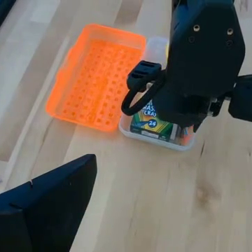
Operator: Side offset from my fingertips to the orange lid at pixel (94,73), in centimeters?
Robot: 14.0 centimeters left.
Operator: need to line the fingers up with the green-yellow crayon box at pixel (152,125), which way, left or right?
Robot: left
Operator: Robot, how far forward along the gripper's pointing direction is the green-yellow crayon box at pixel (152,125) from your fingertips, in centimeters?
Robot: About 26.8 centimeters, forward only.
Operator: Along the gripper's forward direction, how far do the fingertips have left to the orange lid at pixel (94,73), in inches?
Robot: Close to 14.7 inches.
